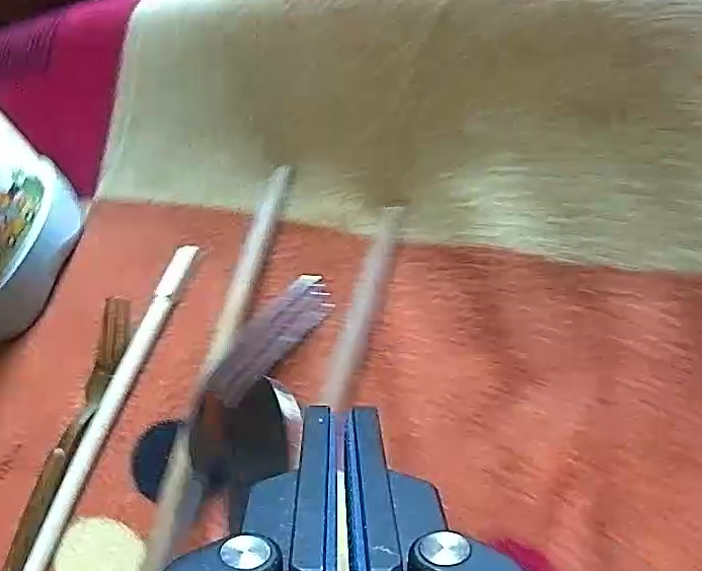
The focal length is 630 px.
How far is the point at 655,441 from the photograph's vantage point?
13.4 centimetres

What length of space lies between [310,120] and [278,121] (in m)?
0.01

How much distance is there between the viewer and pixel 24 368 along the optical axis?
0.23 m

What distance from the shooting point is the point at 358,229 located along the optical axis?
203 millimetres

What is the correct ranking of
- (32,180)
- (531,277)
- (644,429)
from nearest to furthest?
1. (644,429)
2. (531,277)
3. (32,180)

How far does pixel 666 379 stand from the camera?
0.14 meters

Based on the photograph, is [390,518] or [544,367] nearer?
[390,518]

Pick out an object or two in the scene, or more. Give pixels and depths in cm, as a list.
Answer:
- spoon (244, 436): 16.2 cm

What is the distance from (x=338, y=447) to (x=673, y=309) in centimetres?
9.3

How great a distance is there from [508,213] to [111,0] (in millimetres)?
235

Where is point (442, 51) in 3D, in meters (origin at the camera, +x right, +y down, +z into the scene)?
(0.029, -0.074, 0.186)

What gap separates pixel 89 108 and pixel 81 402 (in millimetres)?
150

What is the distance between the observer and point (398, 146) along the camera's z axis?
19.8 cm

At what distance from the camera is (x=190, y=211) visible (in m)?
0.24

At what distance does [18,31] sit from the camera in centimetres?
32.6

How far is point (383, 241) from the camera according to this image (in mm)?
195

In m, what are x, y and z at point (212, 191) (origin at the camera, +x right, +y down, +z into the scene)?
(-0.054, -0.037, 0.238)

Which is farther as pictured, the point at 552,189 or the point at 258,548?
the point at 552,189
